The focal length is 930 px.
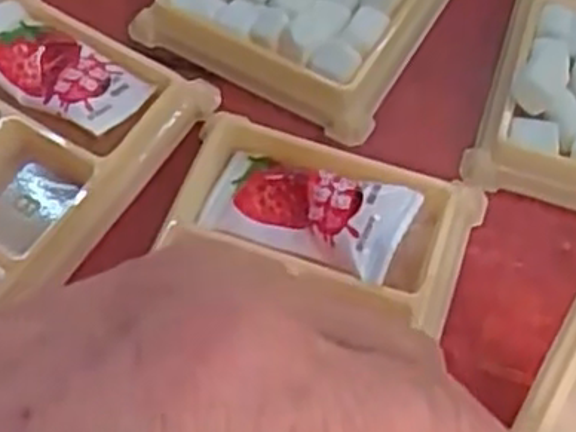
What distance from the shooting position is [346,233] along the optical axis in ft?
0.769

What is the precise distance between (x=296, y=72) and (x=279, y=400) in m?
0.147

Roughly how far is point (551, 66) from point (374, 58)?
0.165ft

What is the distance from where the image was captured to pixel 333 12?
0.896 ft

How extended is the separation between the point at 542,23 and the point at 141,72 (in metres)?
0.119

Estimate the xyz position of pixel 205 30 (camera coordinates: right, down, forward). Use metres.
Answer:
(-0.025, -0.055, 0.272)

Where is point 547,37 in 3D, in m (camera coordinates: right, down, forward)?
(0.077, -0.053, 0.270)

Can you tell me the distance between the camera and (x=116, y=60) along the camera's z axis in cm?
26.6

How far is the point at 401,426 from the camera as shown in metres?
0.150

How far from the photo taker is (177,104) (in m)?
0.262

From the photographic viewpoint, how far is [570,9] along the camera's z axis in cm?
27.4

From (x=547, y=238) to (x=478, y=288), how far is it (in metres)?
0.026

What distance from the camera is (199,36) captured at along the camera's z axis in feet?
0.895

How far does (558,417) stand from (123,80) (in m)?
0.146

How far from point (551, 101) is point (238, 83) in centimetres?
9.1

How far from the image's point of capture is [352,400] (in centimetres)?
14.4

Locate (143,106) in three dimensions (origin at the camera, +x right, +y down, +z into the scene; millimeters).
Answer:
(-41, -31, 259)

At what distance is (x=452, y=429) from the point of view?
0.512 ft
